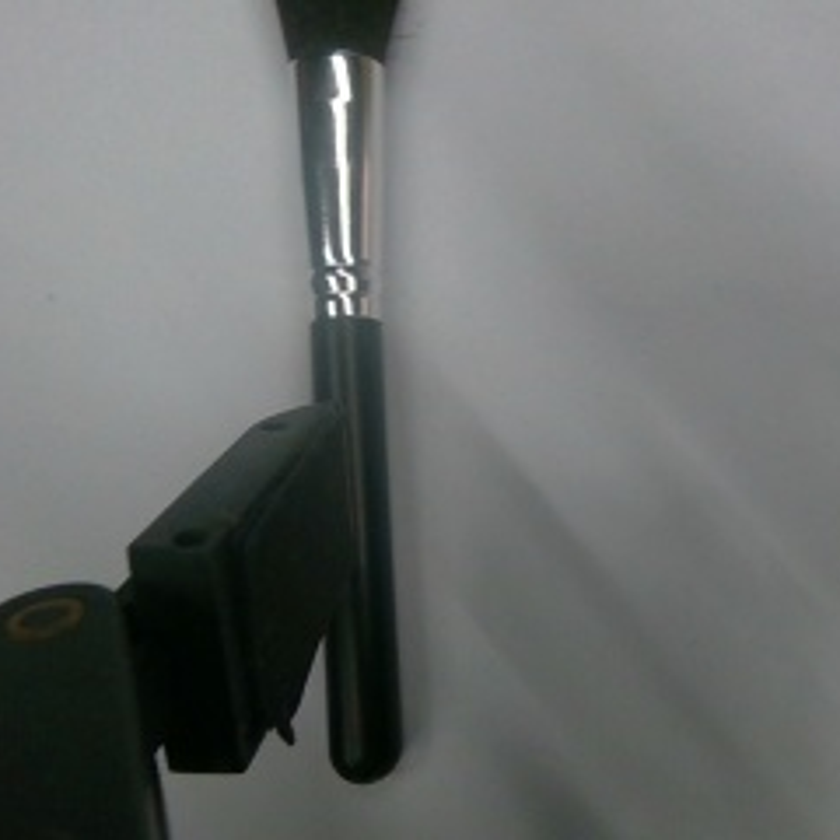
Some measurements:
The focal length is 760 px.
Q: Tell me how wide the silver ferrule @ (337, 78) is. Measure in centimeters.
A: Best guess: 1.2 centimeters.
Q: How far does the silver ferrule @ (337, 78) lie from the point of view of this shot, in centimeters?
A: Roughly 12.9 centimeters from the viewpoint.
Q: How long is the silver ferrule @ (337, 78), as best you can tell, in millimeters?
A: Around 45 millimeters, longest side.
